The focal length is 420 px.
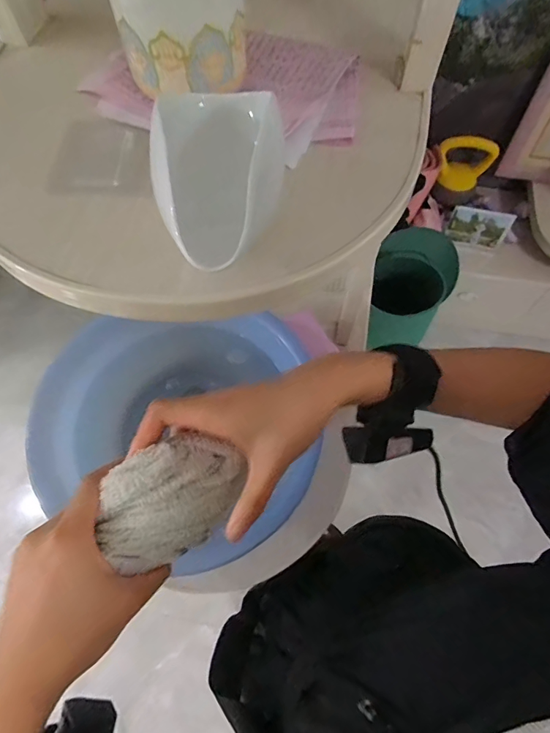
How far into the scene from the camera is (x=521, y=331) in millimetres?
1648

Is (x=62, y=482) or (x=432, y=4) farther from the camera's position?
(x=62, y=482)

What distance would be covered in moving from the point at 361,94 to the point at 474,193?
1418 mm

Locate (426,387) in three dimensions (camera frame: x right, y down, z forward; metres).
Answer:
(0.114, 0.016, 0.318)

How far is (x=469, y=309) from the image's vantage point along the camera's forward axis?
5.110 feet

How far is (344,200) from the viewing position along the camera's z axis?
0.798ft

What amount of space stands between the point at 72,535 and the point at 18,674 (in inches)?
2.83

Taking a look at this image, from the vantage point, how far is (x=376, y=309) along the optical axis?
3.372ft

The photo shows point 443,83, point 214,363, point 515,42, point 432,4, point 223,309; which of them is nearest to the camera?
point 223,309

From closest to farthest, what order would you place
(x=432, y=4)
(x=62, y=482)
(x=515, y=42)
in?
1. (x=432, y=4)
2. (x=62, y=482)
3. (x=515, y=42)

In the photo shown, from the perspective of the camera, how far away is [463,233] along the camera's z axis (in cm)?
140.2

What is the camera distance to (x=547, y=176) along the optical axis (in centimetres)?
135.3

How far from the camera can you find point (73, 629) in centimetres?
24.6

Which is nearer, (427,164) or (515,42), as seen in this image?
(515,42)

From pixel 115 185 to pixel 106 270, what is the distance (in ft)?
0.187

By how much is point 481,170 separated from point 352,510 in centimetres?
121.7

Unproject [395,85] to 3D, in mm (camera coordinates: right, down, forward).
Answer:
(82, -190, 286)

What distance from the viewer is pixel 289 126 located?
0.856 feet

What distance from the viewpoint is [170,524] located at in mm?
272

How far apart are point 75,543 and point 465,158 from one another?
1555 mm

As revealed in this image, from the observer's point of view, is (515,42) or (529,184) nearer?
(515,42)

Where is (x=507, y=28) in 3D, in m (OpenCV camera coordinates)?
(0.600, -0.869, 1.088)

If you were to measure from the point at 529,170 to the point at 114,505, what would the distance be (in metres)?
1.614
